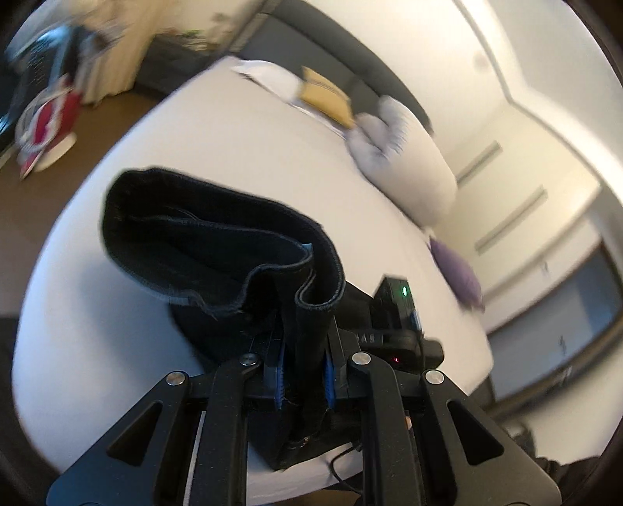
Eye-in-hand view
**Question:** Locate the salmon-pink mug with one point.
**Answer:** salmon-pink mug not found

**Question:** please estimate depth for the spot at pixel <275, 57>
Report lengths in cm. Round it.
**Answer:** approx. 136 centimeters

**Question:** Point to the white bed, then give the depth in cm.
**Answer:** <116, 350>, 15 centimeters

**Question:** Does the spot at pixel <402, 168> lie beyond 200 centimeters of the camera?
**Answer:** no

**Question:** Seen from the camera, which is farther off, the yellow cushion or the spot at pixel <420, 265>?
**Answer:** the yellow cushion

